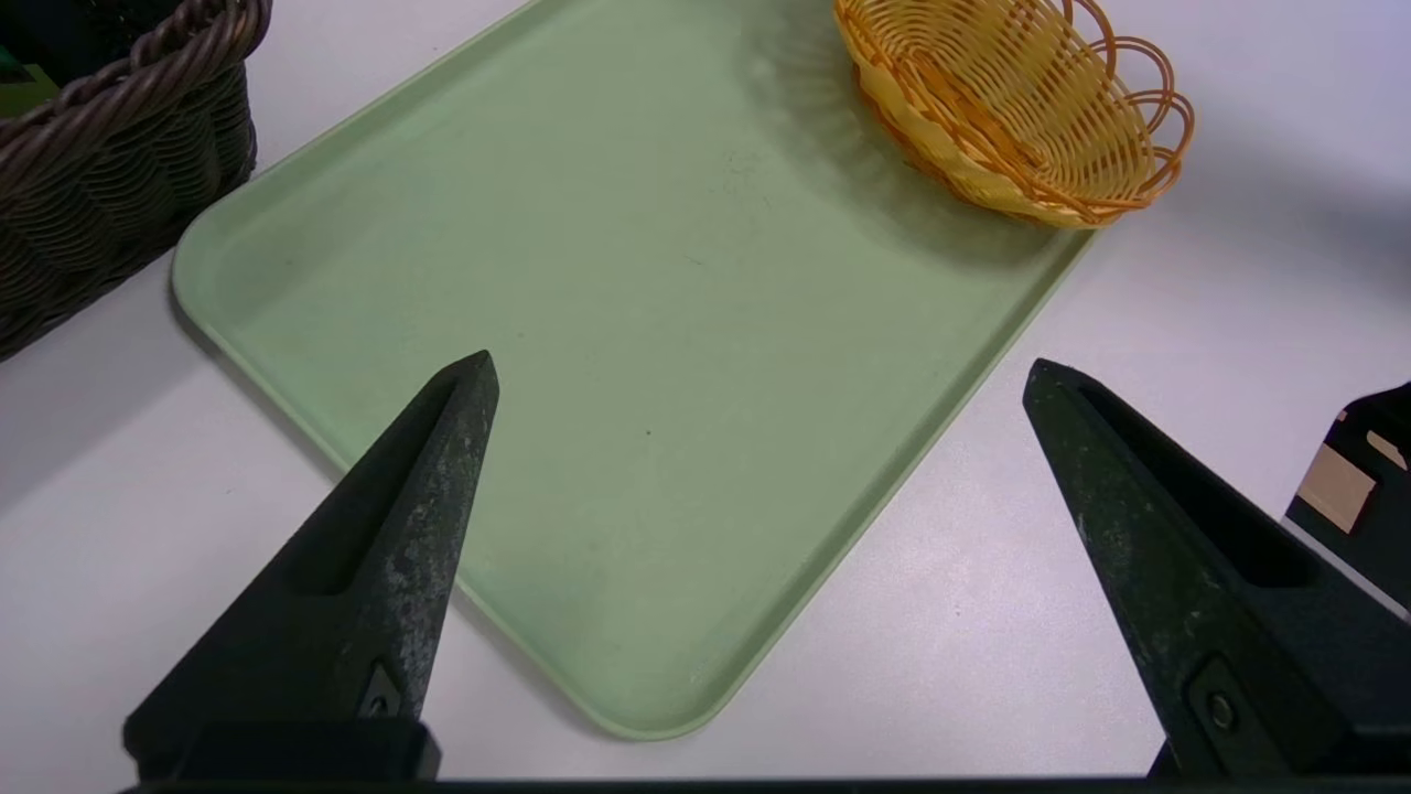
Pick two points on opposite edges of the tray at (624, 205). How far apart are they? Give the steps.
Actual span ≈ 27.1 cm
Edge pixels: (402, 86), (876, 510)
Apparent span = √((876 − 402)² + (510 − 86)²) = 636 px
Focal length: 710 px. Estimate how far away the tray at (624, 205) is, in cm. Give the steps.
Depth = focal length × actual span ÷ apparent span = 710 × 27.1 ÷ 636 = 30.3 cm
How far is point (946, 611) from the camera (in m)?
0.28
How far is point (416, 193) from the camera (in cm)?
30.0
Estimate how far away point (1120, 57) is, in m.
0.39
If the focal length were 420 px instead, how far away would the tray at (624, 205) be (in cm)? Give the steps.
Depth = focal length × actual span ÷ apparent span = 420 × 27.1 ÷ 636 = 17.9 cm
